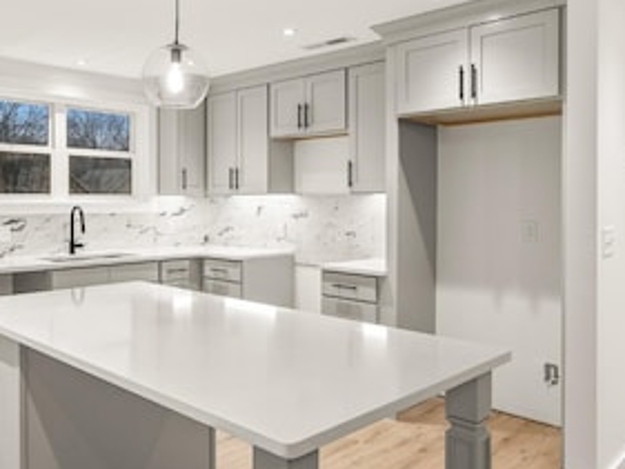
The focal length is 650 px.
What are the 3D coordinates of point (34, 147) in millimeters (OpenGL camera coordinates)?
(-2187, 679, -4865)

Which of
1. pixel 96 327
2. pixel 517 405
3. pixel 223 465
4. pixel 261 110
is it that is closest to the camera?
pixel 96 327

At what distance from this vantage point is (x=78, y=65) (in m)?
4.88

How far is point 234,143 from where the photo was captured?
5.45 m

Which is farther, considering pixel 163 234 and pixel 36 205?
pixel 163 234

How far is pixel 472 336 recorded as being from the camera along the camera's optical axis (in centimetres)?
438

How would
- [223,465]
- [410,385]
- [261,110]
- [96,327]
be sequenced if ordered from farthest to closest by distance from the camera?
[261,110] → [223,465] → [96,327] → [410,385]

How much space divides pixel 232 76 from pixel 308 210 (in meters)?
1.29

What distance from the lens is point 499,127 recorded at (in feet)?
13.9

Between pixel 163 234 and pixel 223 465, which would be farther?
pixel 163 234

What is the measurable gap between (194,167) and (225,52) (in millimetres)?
1290

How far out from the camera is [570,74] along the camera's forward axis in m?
3.13

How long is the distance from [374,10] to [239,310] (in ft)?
6.56

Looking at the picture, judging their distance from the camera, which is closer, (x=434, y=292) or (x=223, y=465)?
(x=223, y=465)

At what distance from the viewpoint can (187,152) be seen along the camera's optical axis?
18.3ft

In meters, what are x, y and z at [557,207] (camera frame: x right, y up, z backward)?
(1.39, 0.16, -4.01)

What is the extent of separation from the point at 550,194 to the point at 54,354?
10.1 feet

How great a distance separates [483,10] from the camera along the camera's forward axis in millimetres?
3562

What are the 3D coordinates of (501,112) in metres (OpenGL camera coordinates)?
(1.05, 0.70, -3.89)

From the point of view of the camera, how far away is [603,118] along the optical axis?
3140mm

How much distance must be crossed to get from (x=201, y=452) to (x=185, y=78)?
1649 mm

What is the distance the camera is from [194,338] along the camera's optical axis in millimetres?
2114

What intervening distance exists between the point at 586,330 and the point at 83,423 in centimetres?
222
